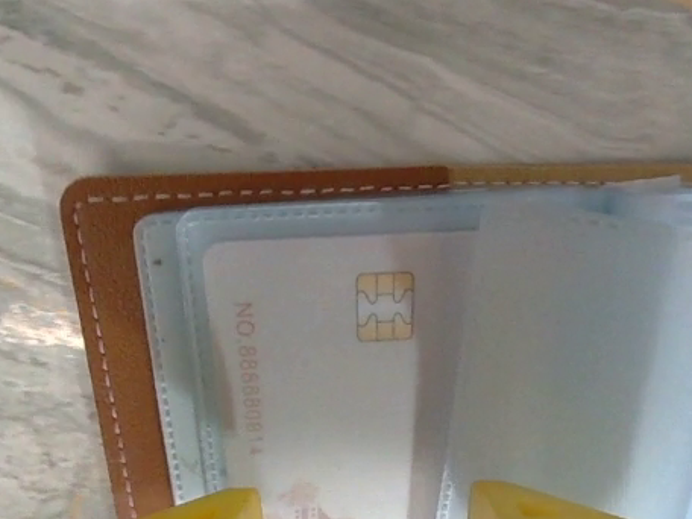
<question>For this image, determine the depth of the whitish card at 314,381. (Unit: inches) Round it. Number only.</question>
<answer>4</answer>
<question>How far does the camera sit from the spot at pixel 340,415, in inches? Round it. Number only.</question>
<answer>4</answer>
<question>I want to know how far the spot at pixel 629,334 is from the camera. (Unit: inches) Round it. Number only.</question>
<answer>3</answer>
